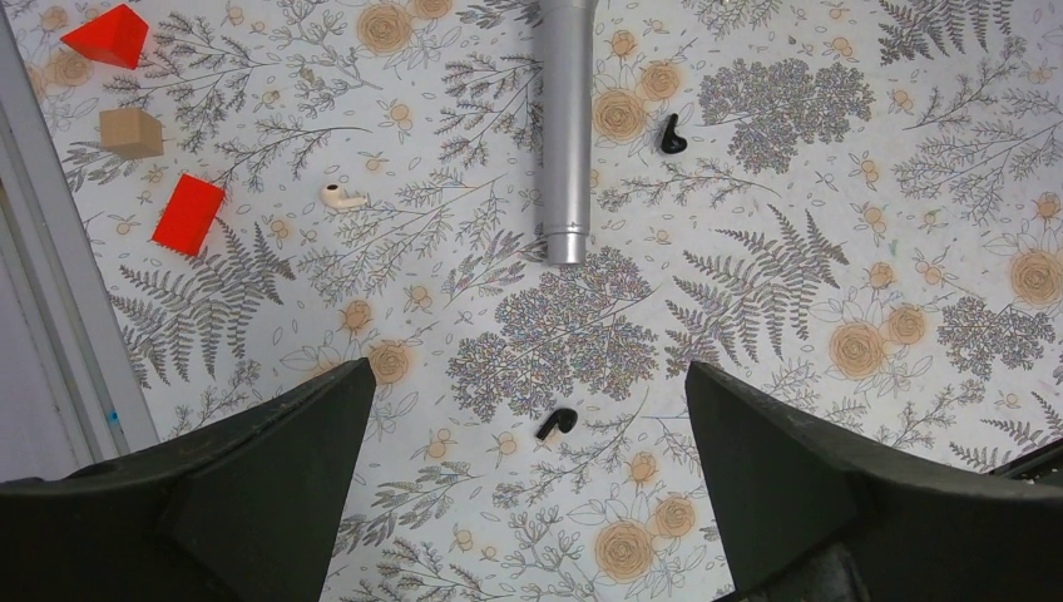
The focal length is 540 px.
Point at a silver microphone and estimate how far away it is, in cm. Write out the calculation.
Pixel: (559, 195)
Endpoints: (544, 132), (589, 132)
Span in pixels = 589 - 544 = 45 px
Actual span ~ 3.0 cm
Distance = focal length * actual span / span in pixels = 540 * 3.0 / 45 = 36.0 cm
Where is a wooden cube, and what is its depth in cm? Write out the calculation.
Pixel: (130, 131)
Endpoints: (130, 108), (132, 158)
Span in pixels = sqrt((132 - 130)**2 + (158 - 108)**2) = 50 px
Actual span ~ 3.3 cm
Distance = focal length * actual span / span in pixels = 540 * 3.3 / 50 = 35.6 cm
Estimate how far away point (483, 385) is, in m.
0.368
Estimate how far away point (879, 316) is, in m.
0.382
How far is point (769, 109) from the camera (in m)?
0.394
